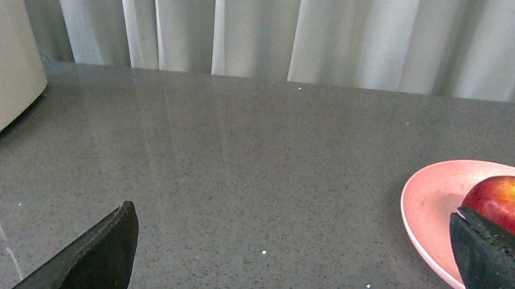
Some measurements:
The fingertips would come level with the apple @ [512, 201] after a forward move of 205 millimetres.
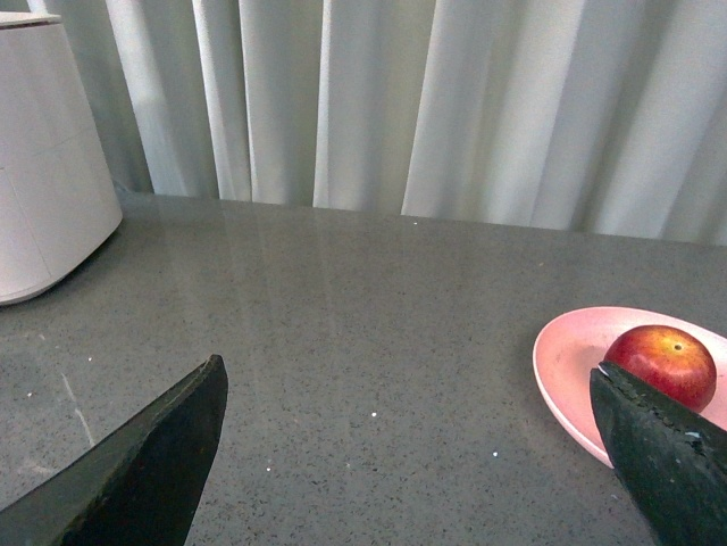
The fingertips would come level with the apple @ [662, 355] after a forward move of 205 millimetres.
